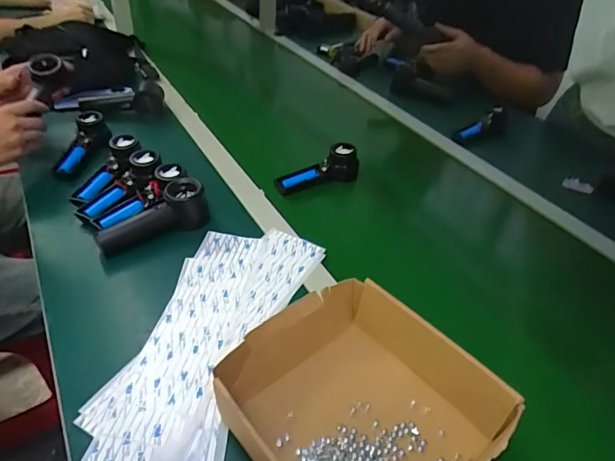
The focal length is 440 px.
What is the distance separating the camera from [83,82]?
41.71 inches

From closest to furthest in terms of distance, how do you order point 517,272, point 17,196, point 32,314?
point 32,314 < point 17,196 < point 517,272

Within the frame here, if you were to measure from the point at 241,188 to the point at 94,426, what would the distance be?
43.5 cm

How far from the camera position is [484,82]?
1.209m

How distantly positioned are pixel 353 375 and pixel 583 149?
34.45 inches

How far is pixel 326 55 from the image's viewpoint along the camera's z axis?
4.558 ft

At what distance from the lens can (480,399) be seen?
0.436m

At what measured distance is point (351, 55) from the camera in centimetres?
126.8

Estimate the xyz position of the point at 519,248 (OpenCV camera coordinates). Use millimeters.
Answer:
(851, 73, 1787)

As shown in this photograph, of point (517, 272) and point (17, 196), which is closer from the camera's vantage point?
point (17, 196)

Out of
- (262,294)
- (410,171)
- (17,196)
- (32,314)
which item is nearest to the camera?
(262,294)

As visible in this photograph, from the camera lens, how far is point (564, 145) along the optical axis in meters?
1.053

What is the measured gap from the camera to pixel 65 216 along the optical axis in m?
0.692

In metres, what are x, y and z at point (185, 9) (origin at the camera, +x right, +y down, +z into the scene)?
(-0.671, -1.211, 2.439)

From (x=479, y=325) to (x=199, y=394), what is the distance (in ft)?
5.910

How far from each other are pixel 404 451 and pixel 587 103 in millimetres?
911

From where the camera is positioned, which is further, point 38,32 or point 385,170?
point 385,170

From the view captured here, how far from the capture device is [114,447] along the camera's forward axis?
16.39 inches

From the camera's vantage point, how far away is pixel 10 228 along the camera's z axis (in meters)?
1.044

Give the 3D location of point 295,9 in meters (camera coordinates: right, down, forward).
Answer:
(-0.044, -0.815, 1.642)

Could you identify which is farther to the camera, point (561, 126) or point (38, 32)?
point (38, 32)

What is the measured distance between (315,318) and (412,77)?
88.2 centimetres

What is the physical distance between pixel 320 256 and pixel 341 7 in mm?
1324
